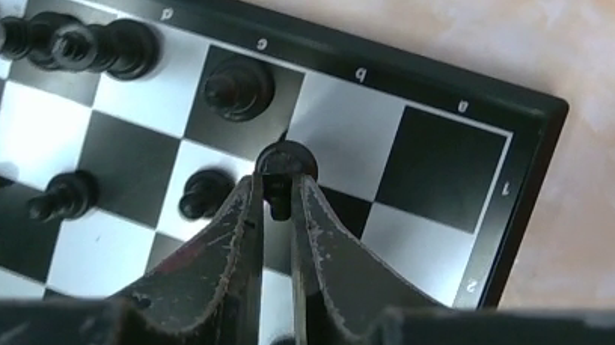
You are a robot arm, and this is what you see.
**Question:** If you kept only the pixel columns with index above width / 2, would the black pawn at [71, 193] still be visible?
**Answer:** No

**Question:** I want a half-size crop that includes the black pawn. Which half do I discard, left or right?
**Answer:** Right

